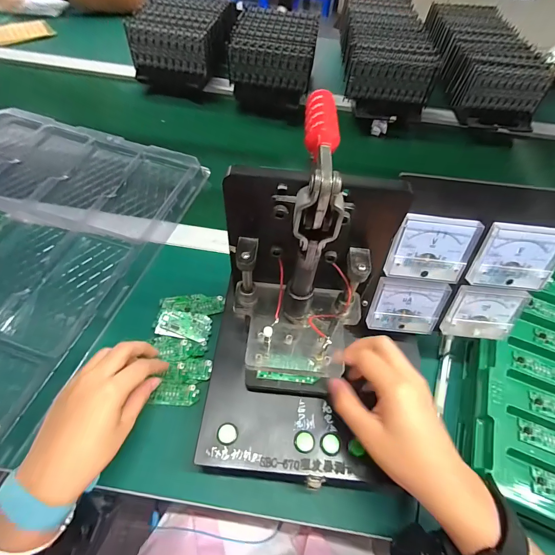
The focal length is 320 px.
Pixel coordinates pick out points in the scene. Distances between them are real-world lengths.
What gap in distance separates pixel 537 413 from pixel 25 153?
80.7 cm

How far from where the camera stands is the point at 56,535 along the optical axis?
25.2 cm

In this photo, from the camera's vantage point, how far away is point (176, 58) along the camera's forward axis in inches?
26.46

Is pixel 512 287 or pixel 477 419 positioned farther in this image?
pixel 477 419

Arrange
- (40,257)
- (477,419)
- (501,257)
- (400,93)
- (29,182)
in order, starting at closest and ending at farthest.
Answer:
1. (501,257)
2. (477,419)
3. (40,257)
4. (29,182)
5. (400,93)

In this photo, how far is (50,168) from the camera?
1.758 feet

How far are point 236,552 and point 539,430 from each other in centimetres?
37.3

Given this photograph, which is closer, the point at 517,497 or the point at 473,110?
the point at 517,497

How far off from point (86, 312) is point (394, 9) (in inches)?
38.10

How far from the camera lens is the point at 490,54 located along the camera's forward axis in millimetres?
668

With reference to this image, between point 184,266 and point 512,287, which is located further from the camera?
point 184,266

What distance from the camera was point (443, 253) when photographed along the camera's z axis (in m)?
0.283

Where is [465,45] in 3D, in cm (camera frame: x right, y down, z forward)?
(39.7, -49.1, 69.6)

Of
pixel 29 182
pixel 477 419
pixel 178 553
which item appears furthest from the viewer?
pixel 29 182

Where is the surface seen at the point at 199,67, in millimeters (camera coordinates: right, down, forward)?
(-162, -436, 679)

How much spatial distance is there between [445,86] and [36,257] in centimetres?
85.9

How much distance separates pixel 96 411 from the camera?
0.259 m

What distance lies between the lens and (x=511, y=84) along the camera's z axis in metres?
0.658

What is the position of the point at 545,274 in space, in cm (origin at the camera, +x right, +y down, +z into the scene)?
(23.4, -0.2, 28.4)

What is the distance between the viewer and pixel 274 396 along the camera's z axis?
309 mm

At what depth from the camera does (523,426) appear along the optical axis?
0.323m

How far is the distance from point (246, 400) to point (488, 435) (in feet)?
0.775

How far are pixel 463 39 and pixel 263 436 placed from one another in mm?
894
